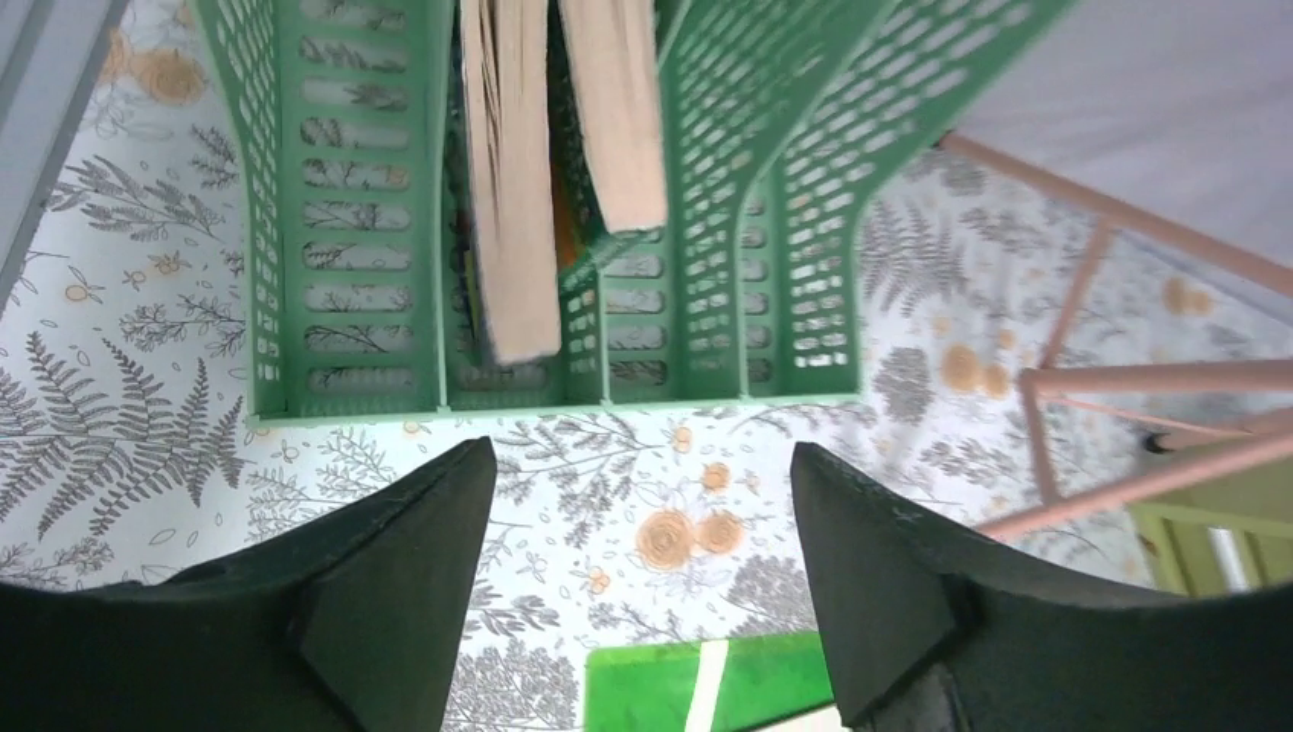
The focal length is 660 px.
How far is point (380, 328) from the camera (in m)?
0.380
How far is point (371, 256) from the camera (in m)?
0.379
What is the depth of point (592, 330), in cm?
35.2
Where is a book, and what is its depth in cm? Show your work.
Location: (510, 266)
Edges: (468, 183), (549, 180)
Apparent size = sqrt((549 - 468)**2 + (183 - 180)**2) = 81 px
True size ~ 2.6 cm
Depth = focal length * true size / apparent size = 660 * 2.6 / 81 = 21.2 cm
